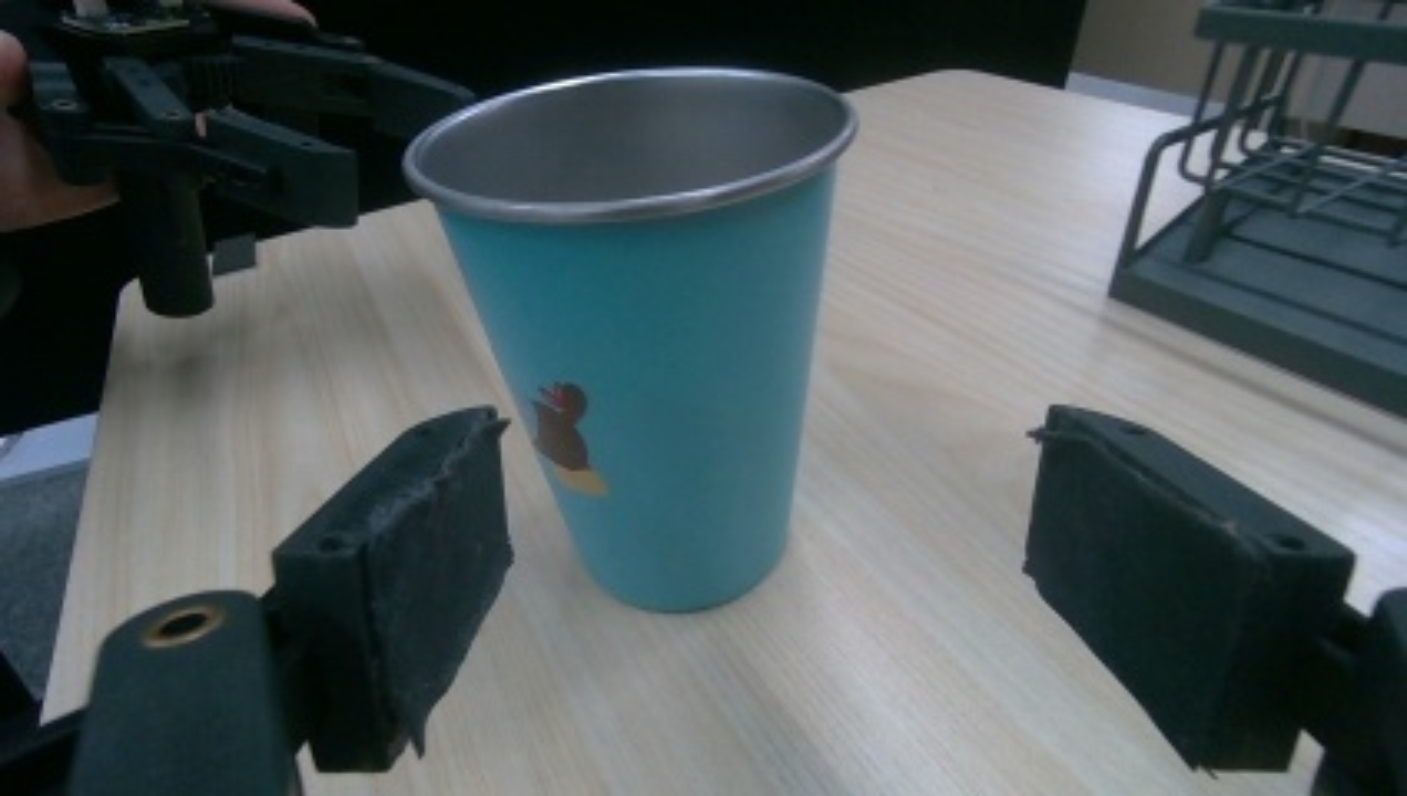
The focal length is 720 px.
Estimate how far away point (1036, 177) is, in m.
0.395
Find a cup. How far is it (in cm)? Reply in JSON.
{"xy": [642, 313], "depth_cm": 12.4}
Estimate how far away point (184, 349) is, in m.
0.311
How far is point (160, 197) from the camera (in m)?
0.258
